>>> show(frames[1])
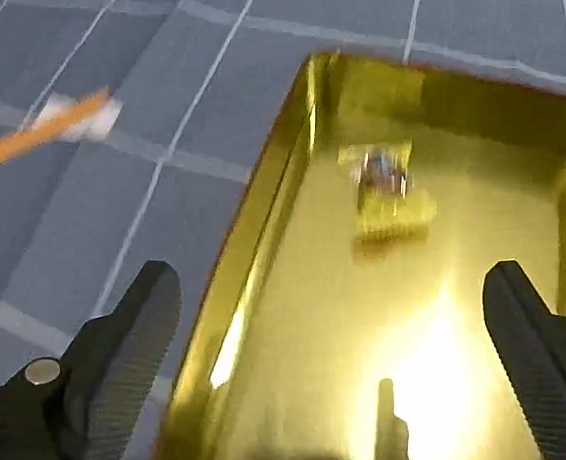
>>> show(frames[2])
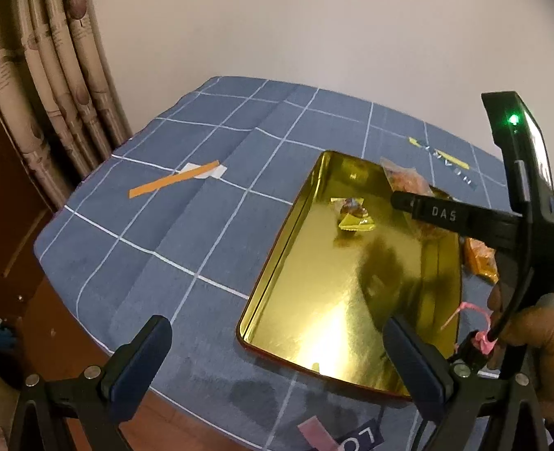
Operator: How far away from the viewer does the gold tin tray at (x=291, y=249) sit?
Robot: It's roughly 0.260 m from the lens.
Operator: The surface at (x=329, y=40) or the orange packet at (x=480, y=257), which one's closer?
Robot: It's the orange packet at (x=480, y=257).
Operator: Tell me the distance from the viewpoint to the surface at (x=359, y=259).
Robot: Roughly 0.256 m.
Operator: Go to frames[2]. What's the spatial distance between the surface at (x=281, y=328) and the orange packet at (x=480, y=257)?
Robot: That's roughly 0.249 m.
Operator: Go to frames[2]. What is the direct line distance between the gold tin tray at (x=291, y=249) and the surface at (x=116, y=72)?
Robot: They're about 0.913 m apart.
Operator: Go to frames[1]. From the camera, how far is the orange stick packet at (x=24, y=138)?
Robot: I'd estimate 0.310 m.
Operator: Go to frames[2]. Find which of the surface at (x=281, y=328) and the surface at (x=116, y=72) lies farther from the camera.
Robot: My answer is the surface at (x=116, y=72).
